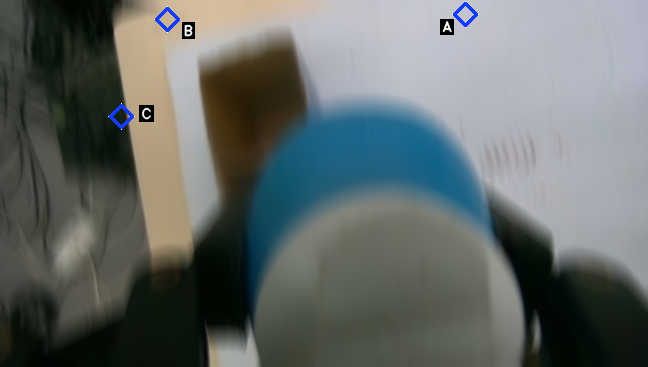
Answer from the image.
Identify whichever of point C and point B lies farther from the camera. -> Point C
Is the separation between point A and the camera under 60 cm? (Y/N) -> Y
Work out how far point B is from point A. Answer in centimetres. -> About 44.4 cm
